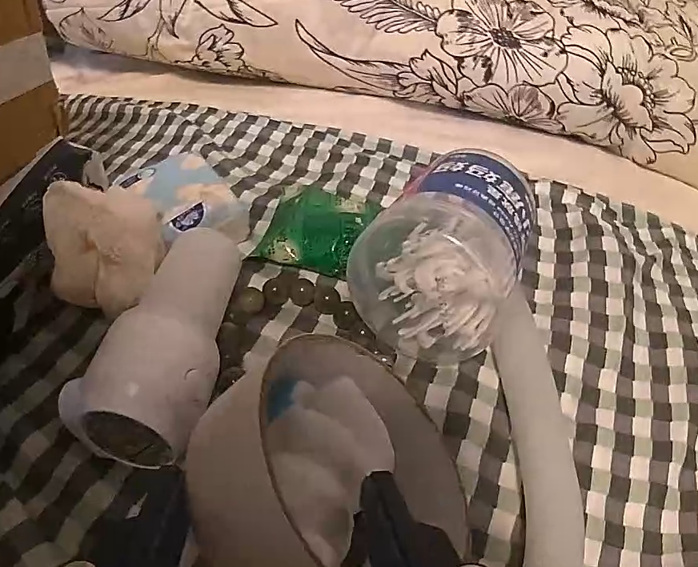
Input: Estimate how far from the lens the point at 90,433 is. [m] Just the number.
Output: 0.138
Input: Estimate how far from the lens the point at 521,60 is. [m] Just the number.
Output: 0.344
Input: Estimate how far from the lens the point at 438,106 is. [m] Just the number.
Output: 0.405
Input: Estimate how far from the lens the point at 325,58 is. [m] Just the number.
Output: 0.380
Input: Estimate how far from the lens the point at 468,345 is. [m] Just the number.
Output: 0.189
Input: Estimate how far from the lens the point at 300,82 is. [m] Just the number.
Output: 0.412
